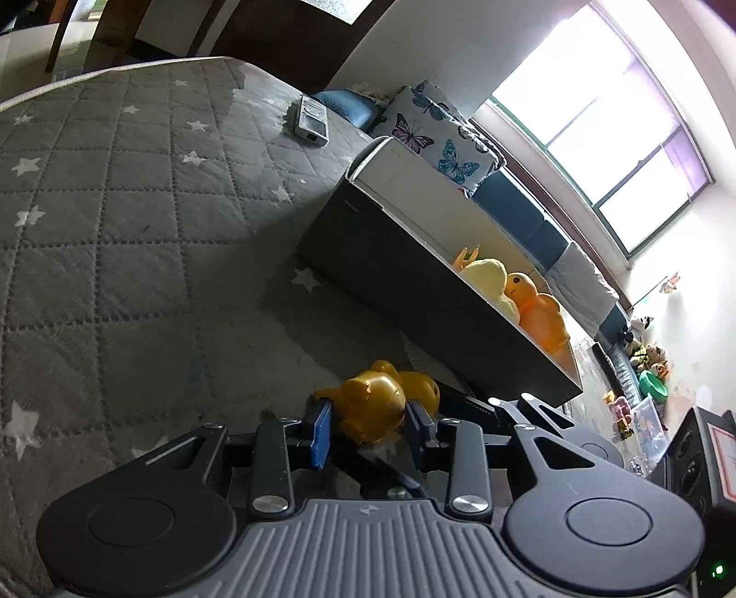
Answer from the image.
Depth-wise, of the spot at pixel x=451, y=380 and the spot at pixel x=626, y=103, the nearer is the spot at pixel x=451, y=380.
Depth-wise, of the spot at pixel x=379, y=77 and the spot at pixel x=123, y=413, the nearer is the spot at pixel x=123, y=413.
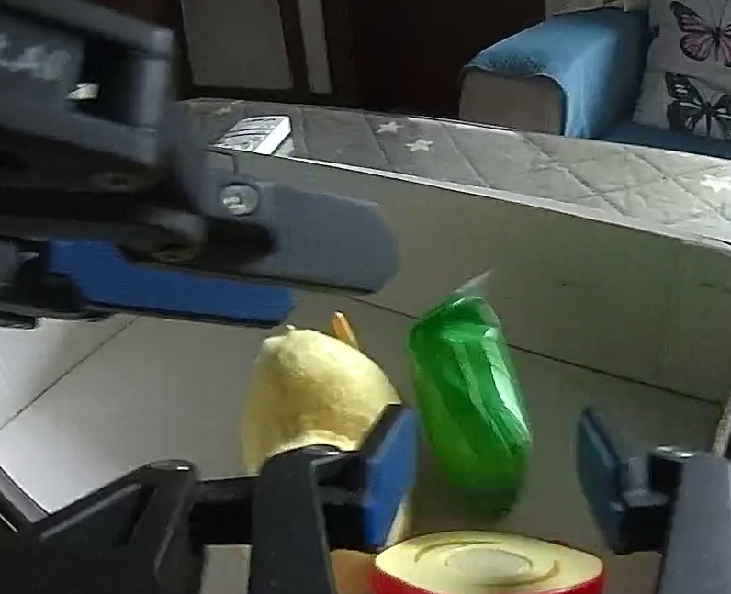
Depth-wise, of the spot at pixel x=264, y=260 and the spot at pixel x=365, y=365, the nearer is the spot at pixel x=264, y=260.
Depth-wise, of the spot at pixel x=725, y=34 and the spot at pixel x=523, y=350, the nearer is the spot at pixel x=523, y=350.
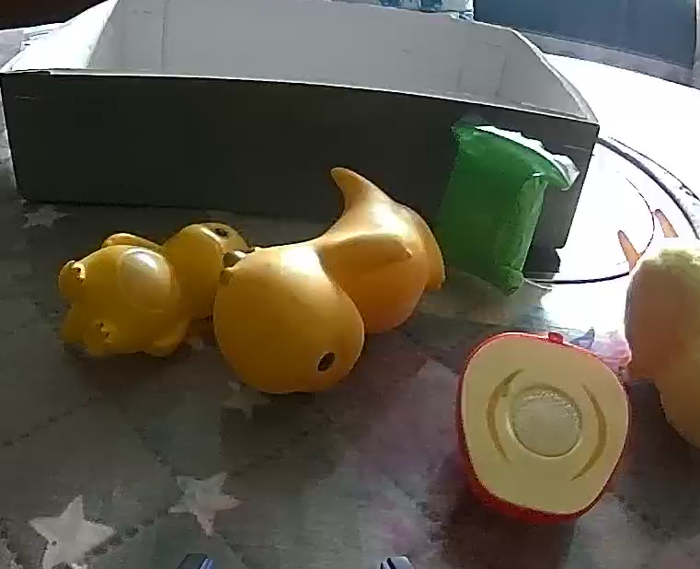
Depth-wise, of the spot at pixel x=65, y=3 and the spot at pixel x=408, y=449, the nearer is the spot at pixel x=408, y=449.
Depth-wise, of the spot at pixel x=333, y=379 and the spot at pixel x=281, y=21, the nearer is the spot at pixel x=333, y=379.
